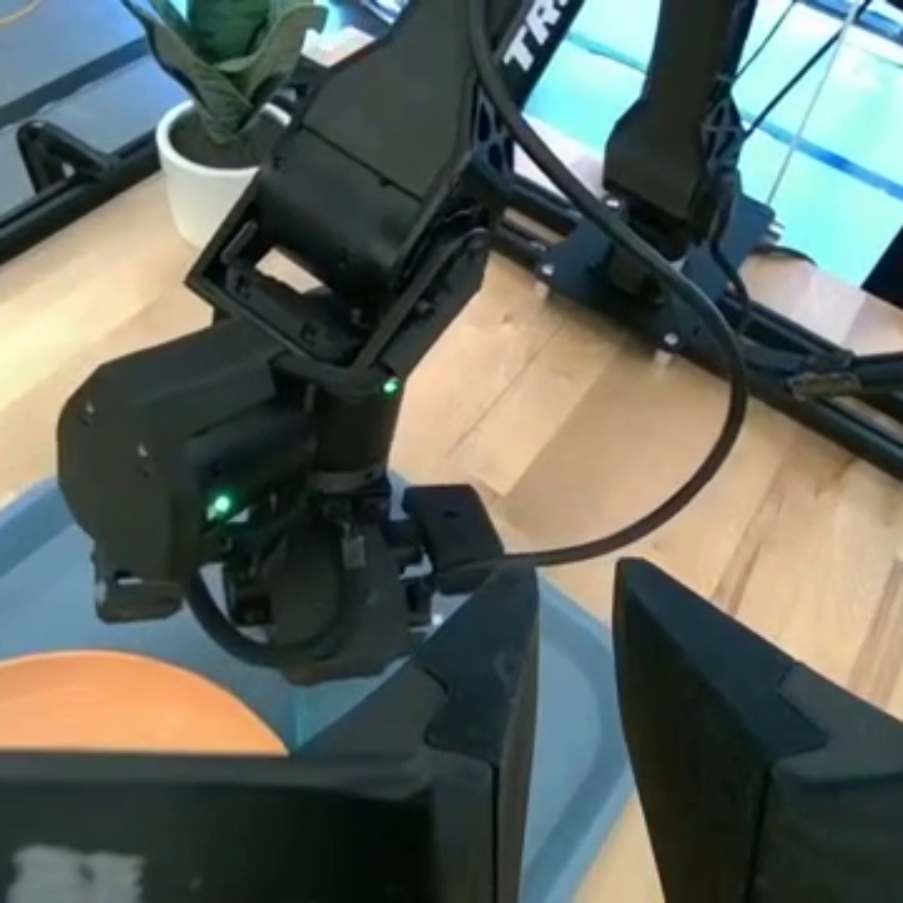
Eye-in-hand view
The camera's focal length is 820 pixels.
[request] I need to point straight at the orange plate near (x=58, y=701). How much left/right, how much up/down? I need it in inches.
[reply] left by 8.7 / down by 7.4
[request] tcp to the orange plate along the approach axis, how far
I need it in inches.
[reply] 9.1
